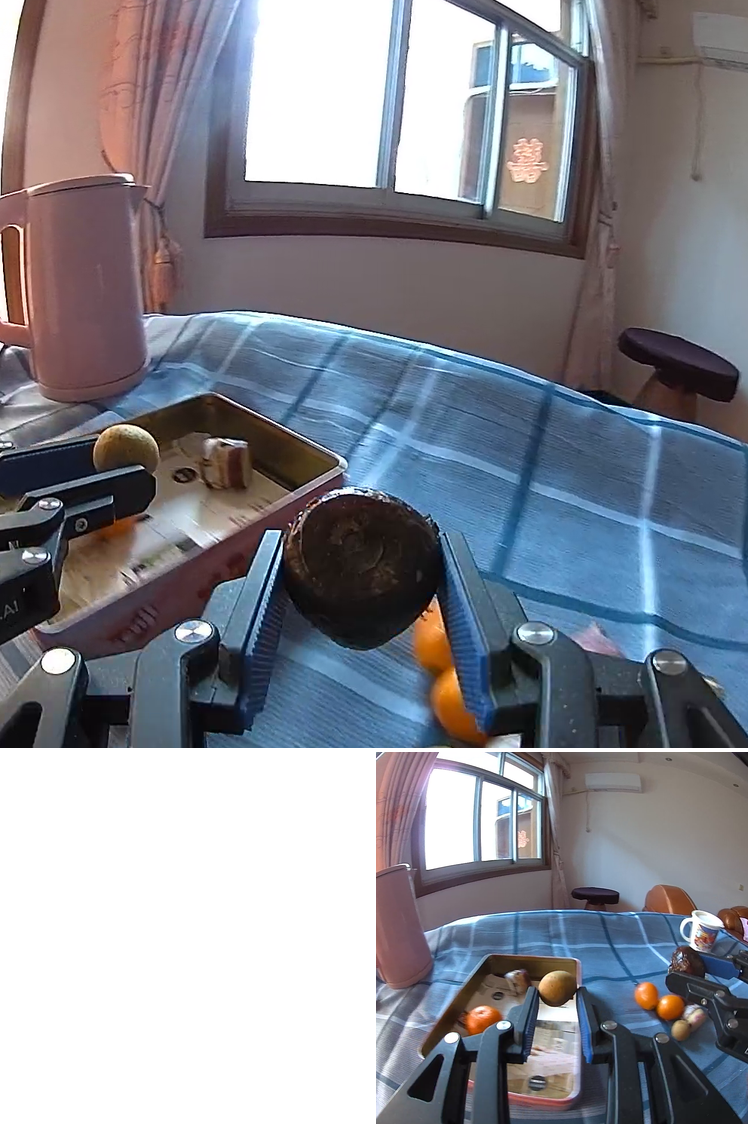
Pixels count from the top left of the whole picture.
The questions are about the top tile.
grip width for the dark brown round fruit at [362, 569]	4 centimeters
the dark brown round fruit at [362, 569] depth value	10 centimeters
